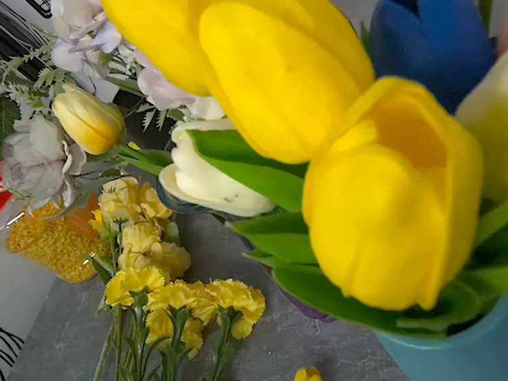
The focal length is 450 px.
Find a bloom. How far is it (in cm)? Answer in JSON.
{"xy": [396, 171], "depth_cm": 7.1}
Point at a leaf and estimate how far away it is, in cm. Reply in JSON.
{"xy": [275, 179], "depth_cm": 13.3}
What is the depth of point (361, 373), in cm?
39.9
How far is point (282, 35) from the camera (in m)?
0.087
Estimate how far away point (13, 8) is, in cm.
76.8
